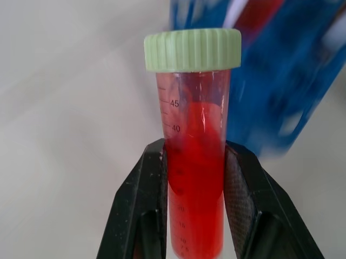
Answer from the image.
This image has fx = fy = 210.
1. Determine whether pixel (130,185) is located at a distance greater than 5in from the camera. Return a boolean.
False
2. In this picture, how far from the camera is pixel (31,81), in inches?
6.2in.
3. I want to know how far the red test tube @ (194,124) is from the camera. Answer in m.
0.080m.
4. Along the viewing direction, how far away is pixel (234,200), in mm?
79mm.
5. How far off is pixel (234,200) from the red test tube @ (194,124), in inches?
1.3in.
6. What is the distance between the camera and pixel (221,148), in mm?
87mm.
